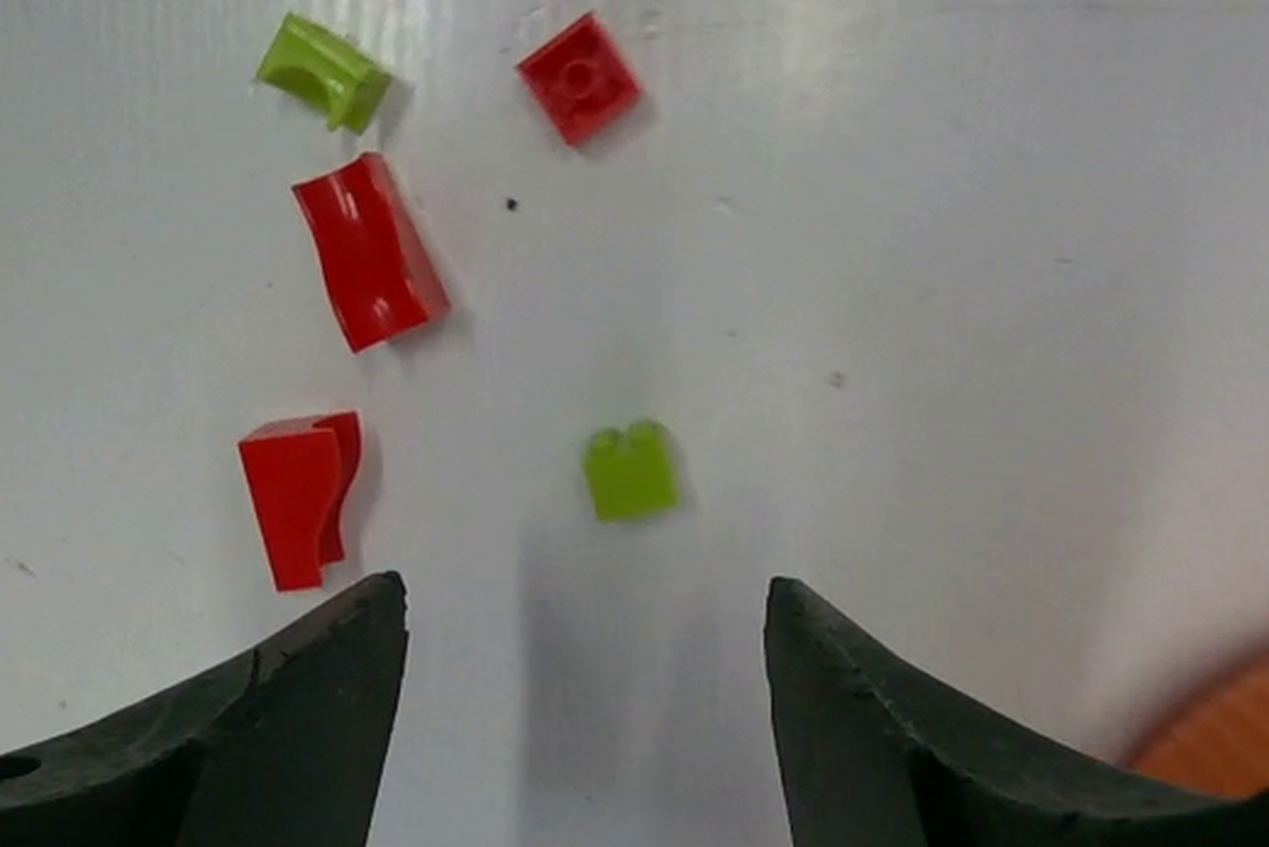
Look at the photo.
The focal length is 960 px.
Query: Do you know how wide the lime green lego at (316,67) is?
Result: ~2.0 cm
